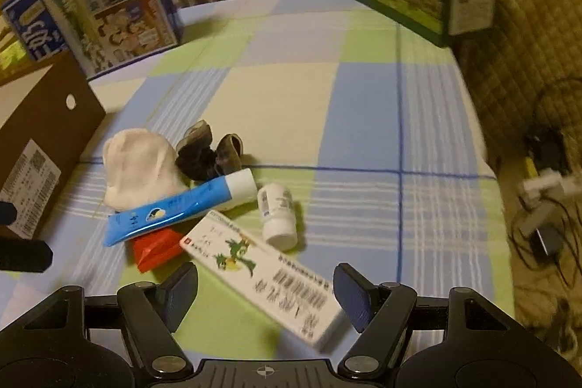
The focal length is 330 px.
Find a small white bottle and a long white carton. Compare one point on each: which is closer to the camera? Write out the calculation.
Small white bottle: pixel (277, 214), depth ≈ 24.1 cm
Long white carton: pixel (266, 275), depth ≈ 21.0 cm
Depths: 21.0 < 24.1
Closer to the camera: long white carton
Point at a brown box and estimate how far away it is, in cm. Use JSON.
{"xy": [33, 137], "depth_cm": 30.8}
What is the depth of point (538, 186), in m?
0.483
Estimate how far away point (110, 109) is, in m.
0.445
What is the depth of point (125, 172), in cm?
29.5
